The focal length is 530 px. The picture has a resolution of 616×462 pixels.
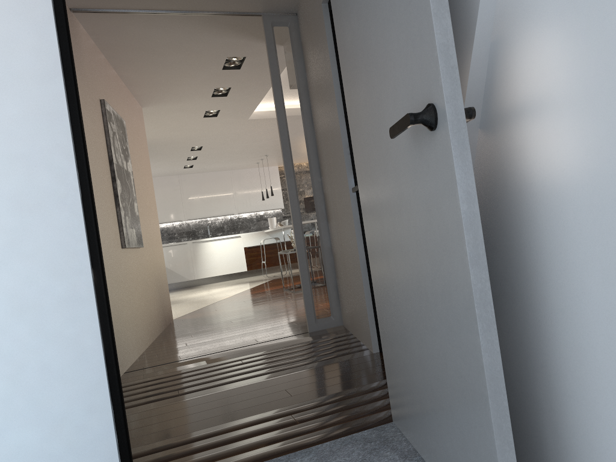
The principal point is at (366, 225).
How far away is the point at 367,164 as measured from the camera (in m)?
1.80

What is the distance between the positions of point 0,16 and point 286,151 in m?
2.60

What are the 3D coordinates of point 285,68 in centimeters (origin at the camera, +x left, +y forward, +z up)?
(63, 416, 124)

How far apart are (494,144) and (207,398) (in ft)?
6.88

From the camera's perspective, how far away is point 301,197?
163 inches

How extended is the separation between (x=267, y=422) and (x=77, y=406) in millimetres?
828

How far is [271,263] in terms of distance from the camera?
1215cm

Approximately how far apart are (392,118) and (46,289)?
1124 mm

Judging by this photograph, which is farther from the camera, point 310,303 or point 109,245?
point 310,303

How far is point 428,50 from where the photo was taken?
1135 millimetres

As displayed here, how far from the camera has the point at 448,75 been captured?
109 centimetres

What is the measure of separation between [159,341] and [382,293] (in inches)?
138

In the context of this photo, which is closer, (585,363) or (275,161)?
(585,363)

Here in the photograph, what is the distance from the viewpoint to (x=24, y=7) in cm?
157

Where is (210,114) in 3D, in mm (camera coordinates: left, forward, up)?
(2048, 6982, 1466)

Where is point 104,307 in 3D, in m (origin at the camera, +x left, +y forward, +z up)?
(0.81, 1.63, -0.25)

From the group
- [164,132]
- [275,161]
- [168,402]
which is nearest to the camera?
[168,402]

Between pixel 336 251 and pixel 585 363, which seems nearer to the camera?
pixel 585 363

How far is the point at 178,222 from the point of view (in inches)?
474

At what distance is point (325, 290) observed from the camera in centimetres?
418

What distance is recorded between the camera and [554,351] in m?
1.15

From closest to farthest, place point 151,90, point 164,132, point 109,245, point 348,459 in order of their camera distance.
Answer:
point 348,459
point 109,245
point 151,90
point 164,132

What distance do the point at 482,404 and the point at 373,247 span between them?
2.81 ft
